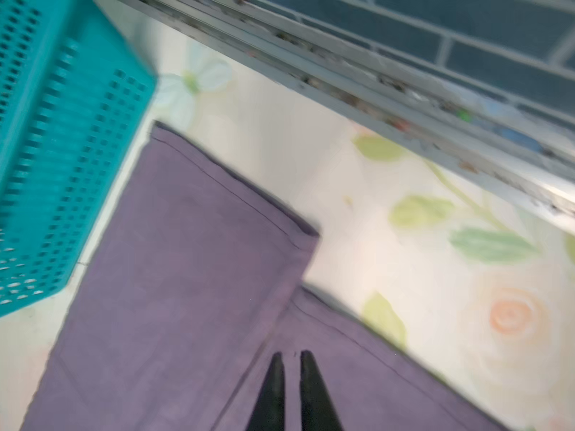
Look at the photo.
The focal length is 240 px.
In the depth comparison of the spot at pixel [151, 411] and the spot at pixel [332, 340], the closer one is the spot at pixel [332, 340].
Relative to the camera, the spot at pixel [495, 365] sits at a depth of 6 in.
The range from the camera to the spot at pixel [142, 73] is 10 in.
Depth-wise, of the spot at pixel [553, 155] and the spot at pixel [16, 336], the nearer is the spot at pixel [553, 155].
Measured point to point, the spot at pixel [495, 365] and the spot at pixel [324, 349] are 4 in apart.
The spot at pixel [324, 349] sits 8 in from the camera.
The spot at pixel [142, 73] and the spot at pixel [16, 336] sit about 16 in from each other.
